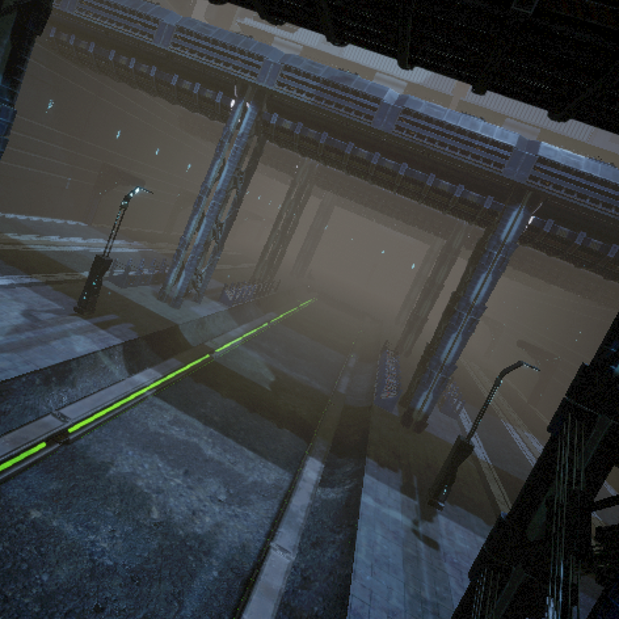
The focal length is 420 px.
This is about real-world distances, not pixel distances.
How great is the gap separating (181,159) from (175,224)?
25.2 feet

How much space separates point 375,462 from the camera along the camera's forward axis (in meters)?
16.0

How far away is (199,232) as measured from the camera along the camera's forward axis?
2114 cm

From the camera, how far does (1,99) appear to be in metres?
8.55

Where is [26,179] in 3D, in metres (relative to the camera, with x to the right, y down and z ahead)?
(-17.76, -8.23, 25.03)

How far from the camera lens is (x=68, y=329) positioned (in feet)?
49.3

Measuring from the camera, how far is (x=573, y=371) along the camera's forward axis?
35073 mm

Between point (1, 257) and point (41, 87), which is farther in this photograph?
point (41, 87)

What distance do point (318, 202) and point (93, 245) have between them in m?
56.3

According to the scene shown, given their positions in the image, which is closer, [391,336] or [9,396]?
[9,396]

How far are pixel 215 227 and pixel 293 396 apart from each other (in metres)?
10.4

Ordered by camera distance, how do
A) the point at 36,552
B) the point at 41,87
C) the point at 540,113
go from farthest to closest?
the point at 540,113 > the point at 41,87 > the point at 36,552

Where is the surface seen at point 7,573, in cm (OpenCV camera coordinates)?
(-560, 484, 803)

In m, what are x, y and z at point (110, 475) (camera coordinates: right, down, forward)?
(-5.23, 4.30, 11.28)

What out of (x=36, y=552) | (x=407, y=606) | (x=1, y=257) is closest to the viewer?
(x=36, y=552)

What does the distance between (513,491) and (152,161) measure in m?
35.4

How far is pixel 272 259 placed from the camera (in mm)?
36074

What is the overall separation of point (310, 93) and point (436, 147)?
20.9 ft

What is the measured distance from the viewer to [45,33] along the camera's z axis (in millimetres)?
21499

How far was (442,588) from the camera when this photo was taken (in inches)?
447

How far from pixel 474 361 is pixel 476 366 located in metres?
2.86

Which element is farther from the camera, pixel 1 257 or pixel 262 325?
pixel 262 325

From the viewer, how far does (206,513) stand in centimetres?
1159
